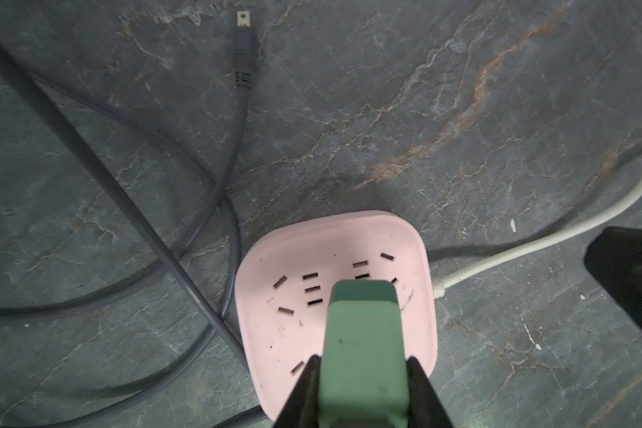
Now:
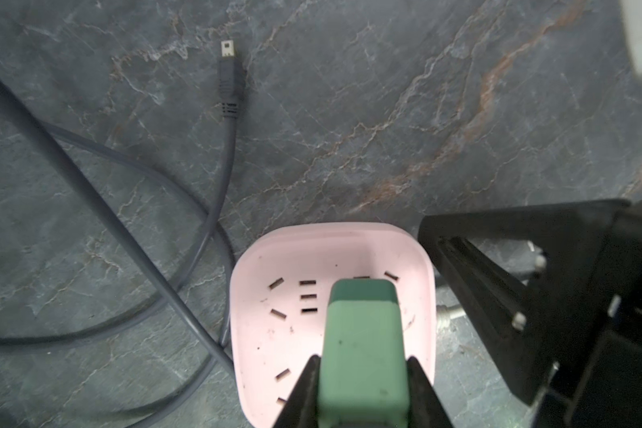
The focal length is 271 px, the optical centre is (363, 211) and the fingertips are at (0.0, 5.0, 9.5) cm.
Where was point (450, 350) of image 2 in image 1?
[441, 322]
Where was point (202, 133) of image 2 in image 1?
[211, 101]
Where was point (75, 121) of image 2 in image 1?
[74, 77]
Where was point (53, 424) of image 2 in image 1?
[27, 404]
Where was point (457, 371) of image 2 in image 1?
[446, 342]
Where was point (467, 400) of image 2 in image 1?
[454, 370]
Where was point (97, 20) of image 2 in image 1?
out of view
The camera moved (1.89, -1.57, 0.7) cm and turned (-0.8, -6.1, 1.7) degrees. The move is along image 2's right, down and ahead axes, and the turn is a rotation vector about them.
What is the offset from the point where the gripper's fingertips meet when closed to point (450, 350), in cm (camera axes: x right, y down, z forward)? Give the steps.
In image 1: (441, 322)
Lens distortion: small
Corrected for the turn = (441, 322) rotated by (0.8, 6.1, -1.7) degrees = (476, 319)
Disparity in y = 319 - 350 = -31 px
Pixels from centre = 319 - 211 = 108 px
Depth = (focal length · move down - pixels from centre · move ahead) / disparity = (271 · (-1.57) - 108 · 0.7) / (-31) = (-425.47 - 75.6) / (-31) = -501.07 / (-31) = 16.2 cm
Right of the camera ≈ 5.2 cm
Down from the camera ≈ 7.8 cm
From the fingertips = (right, down, depth) - fingertips = (5.2, 7.8, 16.2) - (0.0, 5.0, 9.5) = (5.2, 2.8, 6.7) cm
Would closing now pinch that exact spot? no
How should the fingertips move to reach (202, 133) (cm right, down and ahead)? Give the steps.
In image 1: (211, 101)
Lens distortion: small
Corrected for the turn = (211, 101) rotated by (0.8, 6.1, -1.7) degrees = (243, 106)
Disparity in x = 243 - 202 = 41 px
Pixels from centre = 243 - 363 = -120 px
Depth = (focal length · move right - pixels from centre · move ahead) / disparity = (271 · 1.89 - (-120) · 0.7) / 41 = (512.19 - (-84)) / 41 = 596.19 / 41 = 14.5 cm
Right of the camera ≈ -8.6 cm
Down from the camera ≈ -3.9 cm
From the fingertips = (right, down, depth) - fingertips = (-8.6, -3.9, 14.5) - (0.0, 5.0, 9.5) = (-8.6, -8.9, 5.0) cm
Would closing now pinch that exact spot? no
